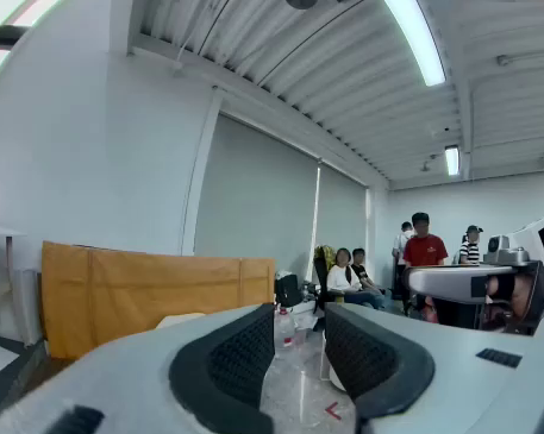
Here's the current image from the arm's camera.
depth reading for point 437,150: 2.31 m
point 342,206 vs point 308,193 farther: point 342,206
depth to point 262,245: 2.15 m
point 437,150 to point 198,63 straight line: 3.82 m
